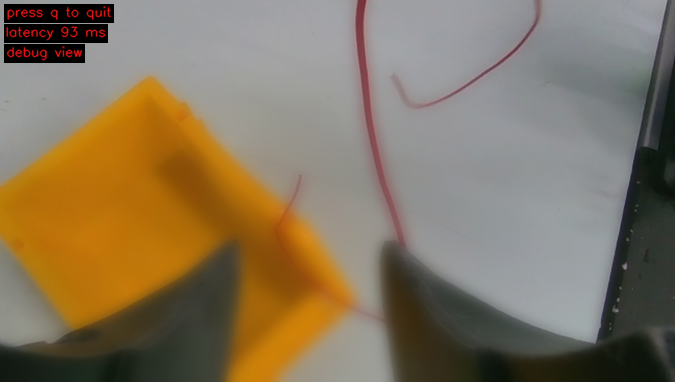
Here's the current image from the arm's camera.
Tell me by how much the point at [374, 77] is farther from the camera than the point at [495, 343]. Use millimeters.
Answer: 290
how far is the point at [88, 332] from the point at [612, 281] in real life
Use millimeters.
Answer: 340
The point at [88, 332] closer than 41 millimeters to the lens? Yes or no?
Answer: No
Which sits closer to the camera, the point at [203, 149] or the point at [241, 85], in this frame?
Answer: point at [203, 149]
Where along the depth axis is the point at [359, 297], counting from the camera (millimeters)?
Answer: 304
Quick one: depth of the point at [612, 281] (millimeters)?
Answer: 319
